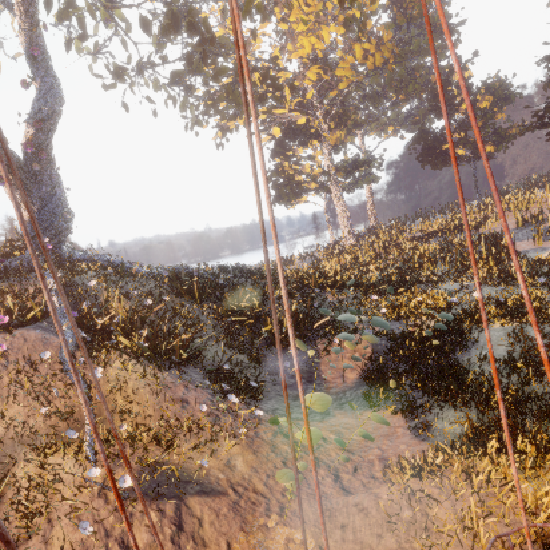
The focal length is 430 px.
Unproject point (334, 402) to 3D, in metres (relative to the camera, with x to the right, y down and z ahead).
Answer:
(1.62, 3.55, 11.42)

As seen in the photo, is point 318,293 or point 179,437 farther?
point 318,293

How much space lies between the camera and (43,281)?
7.08 feet

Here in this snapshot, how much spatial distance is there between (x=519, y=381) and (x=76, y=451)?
32.4ft

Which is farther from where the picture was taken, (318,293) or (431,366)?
(318,293)

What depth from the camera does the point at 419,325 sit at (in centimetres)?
1440

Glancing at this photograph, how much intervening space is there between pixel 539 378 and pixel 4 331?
44.5 ft

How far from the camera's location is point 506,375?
10.5 meters

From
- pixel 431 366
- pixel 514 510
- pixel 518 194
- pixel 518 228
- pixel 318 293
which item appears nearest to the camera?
pixel 514 510

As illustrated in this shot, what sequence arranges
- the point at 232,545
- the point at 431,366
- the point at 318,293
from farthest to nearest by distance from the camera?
1. the point at 318,293
2. the point at 431,366
3. the point at 232,545

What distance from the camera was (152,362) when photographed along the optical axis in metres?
9.36

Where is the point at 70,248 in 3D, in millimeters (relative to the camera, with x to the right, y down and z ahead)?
(-8069, -916, 16774)

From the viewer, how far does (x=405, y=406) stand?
10.5 metres

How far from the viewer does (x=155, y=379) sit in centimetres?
929

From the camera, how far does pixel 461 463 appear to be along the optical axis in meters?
6.14

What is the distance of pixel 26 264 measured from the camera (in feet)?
49.4

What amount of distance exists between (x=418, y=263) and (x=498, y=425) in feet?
53.1

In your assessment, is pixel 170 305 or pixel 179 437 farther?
pixel 170 305

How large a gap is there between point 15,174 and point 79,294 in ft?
37.5

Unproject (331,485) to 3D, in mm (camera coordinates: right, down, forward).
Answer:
(1077, 4030, 7730)

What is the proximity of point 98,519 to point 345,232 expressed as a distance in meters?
35.5

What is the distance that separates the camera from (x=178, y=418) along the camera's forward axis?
8.08m

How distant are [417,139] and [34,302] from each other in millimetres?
34462
